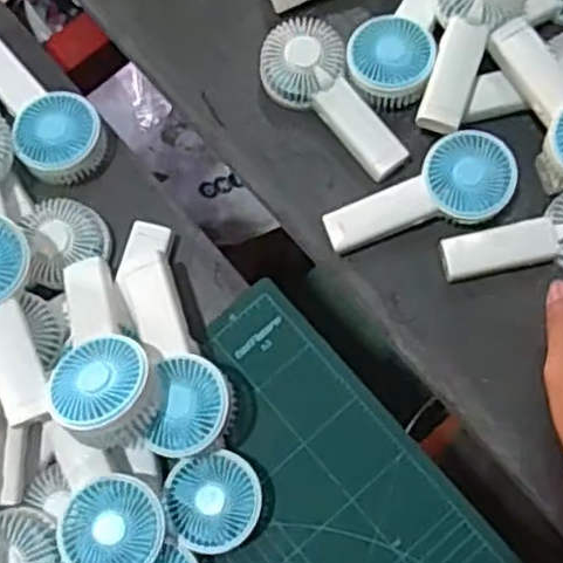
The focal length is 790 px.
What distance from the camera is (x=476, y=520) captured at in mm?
548

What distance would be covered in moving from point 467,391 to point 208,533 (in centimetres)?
20.6

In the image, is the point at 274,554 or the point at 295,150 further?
the point at 295,150

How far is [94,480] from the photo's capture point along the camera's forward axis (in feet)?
1.639

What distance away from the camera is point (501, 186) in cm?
56.2

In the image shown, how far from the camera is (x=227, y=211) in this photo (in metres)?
1.205

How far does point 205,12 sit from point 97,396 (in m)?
0.333

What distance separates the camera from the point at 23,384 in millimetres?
496

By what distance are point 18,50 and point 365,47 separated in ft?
0.903

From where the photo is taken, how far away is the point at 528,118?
59.7cm

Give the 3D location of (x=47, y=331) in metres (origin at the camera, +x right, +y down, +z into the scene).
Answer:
(-0.160, 0.034, 0.540)

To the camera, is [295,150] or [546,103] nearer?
[546,103]

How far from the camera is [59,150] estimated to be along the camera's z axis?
582 mm

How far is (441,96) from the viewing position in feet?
1.842

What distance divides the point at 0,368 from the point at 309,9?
36.4 centimetres

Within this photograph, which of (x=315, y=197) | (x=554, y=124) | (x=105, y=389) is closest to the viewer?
(x=105, y=389)

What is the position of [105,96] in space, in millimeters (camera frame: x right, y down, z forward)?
(-265, -279, 1177)

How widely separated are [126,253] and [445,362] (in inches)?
9.65

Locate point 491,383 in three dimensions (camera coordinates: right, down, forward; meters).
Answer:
(0.152, 0.074, 0.576)

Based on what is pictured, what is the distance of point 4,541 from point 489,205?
1.282 feet

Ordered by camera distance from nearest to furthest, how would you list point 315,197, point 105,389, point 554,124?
point 105,389 < point 554,124 < point 315,197

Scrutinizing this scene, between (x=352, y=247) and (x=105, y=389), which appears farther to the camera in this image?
(x=352, y=247)

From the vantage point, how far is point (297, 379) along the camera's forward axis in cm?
57.2
